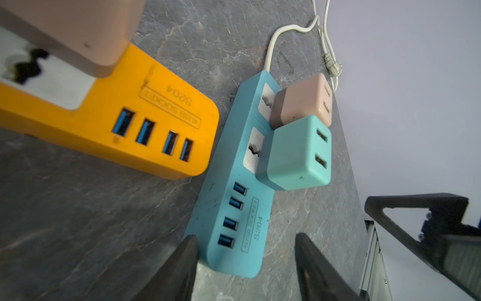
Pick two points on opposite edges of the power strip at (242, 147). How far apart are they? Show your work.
Actual span ≈ 14.9 cm
Edge pixels: (218, 271), (257, 74)
Span in pixels = √((257 − 218)² + (271 − 74)²) = 201 px
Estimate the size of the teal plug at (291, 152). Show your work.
Actual span ≈ 4.8 cm
Edge pixels: (261, 152), (331, 152)
Span in pixels = 331 − 261 = 70 px
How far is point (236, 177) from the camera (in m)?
0.116
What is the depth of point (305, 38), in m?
0.351
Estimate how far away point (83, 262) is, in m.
0.081
